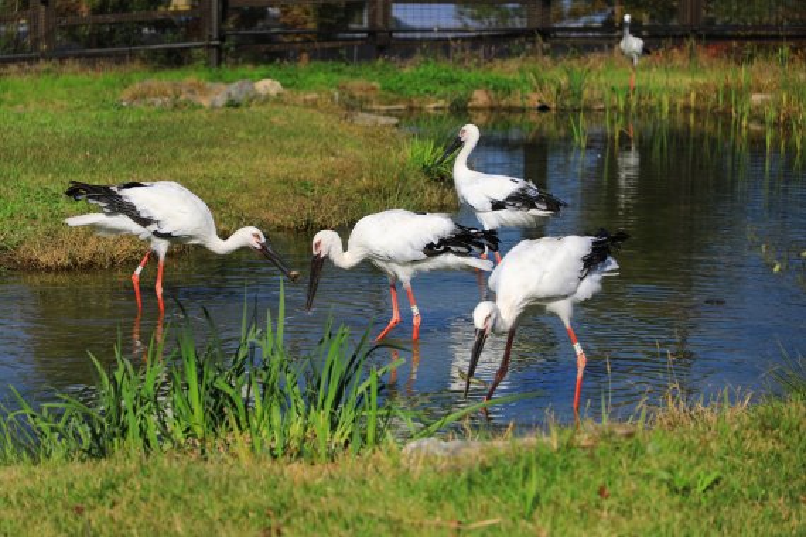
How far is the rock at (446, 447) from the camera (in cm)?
609.4
